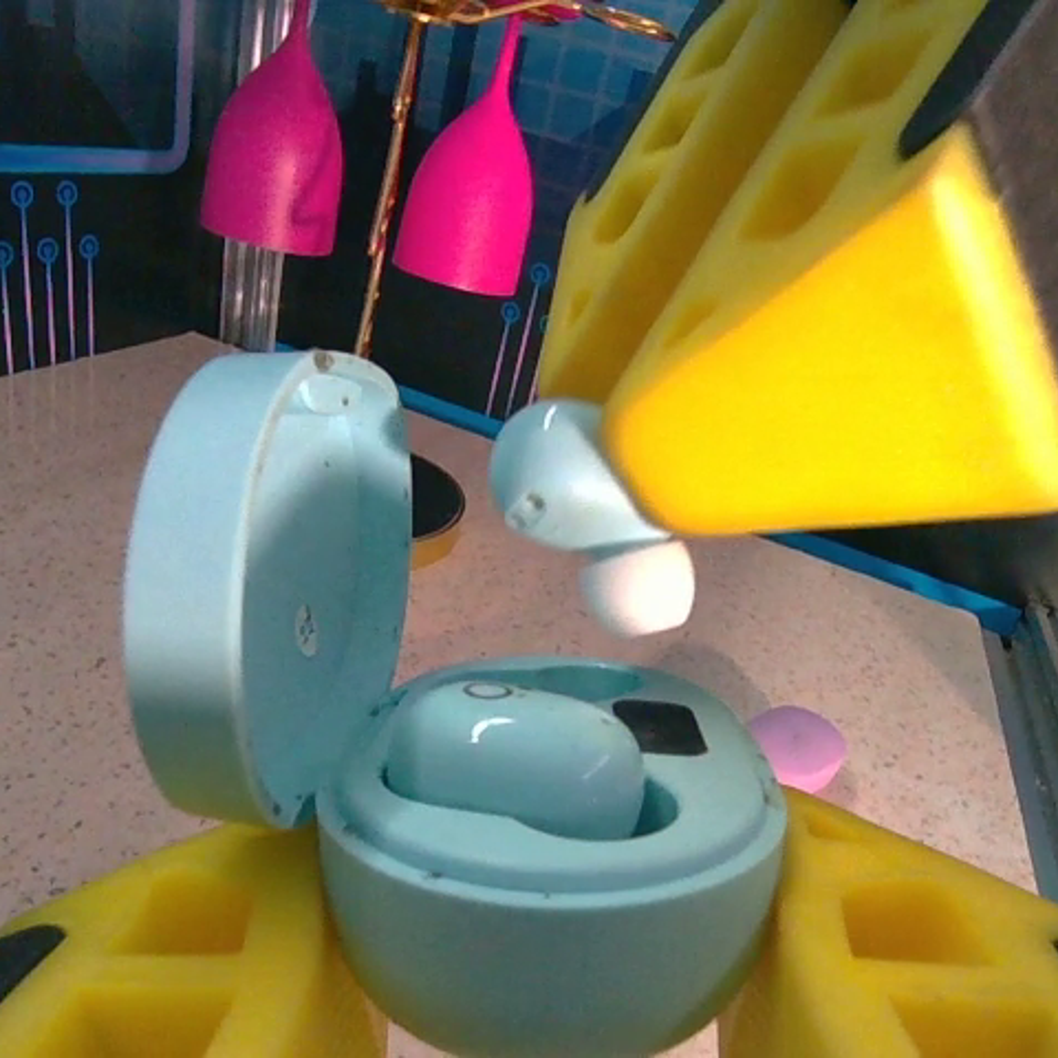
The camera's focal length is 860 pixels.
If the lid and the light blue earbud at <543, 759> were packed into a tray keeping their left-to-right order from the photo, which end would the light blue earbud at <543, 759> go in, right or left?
right

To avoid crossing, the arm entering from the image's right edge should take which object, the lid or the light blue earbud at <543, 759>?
the light blue earbud

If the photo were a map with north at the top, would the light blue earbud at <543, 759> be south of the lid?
yes

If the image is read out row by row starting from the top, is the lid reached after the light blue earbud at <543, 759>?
no

